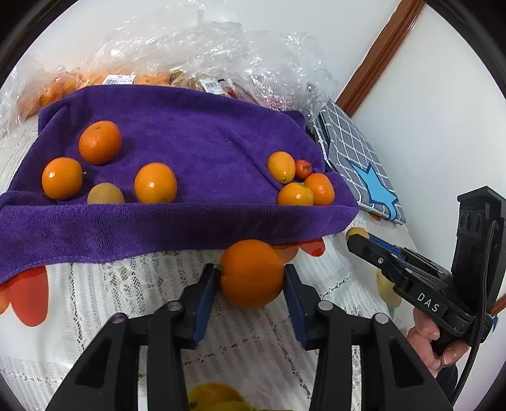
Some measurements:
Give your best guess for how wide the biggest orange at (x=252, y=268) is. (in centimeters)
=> 3.6 centimeters
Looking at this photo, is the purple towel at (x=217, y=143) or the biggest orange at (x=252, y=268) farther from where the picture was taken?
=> the purple towel
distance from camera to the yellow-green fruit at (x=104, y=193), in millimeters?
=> 97 millimeters
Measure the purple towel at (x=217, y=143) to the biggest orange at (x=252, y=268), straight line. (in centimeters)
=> 16.3 centimeters
